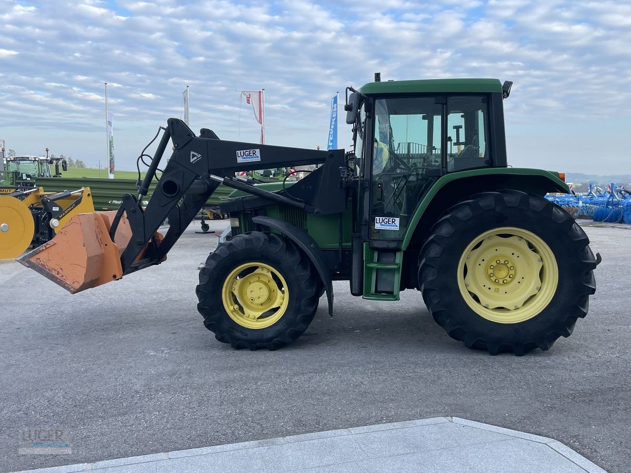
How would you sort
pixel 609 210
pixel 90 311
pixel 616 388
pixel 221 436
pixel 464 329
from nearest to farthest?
1. pixel 221 436
2. pixel 616 388
3. pixel 464 329
4. pixel 90 311
5. pixel 609 210

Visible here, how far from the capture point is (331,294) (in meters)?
5.24

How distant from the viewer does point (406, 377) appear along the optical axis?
4.42m

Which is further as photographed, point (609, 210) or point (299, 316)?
point (609, 210)

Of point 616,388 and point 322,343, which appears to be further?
point 322,343

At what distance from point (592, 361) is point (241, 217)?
366 centimetres

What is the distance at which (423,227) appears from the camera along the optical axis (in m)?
5.45

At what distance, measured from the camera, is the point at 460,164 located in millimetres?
5211

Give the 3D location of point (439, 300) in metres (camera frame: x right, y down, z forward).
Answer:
(1.10, 0.57, 4.93)

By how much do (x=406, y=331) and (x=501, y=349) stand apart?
1.13 meters

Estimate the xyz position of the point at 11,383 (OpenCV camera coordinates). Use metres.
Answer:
(-2.43, 1.18, 4.42)

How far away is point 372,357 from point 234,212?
7.12 ft

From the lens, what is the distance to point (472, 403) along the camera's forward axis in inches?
153

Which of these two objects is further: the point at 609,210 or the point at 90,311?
the point at 609,210

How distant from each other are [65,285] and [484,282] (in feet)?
13.6

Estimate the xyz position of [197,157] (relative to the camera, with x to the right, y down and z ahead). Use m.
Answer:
(-1.19, -0.80, 5.59)

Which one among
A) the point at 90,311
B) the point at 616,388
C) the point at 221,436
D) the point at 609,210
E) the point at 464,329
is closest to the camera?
the point at 221,436

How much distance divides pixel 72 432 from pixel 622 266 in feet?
32.2

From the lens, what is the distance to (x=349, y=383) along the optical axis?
430 cm

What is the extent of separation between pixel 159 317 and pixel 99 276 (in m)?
1.04

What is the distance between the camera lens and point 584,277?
4832mm

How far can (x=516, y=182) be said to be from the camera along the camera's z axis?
17.1ft

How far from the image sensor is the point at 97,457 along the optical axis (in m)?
3.21
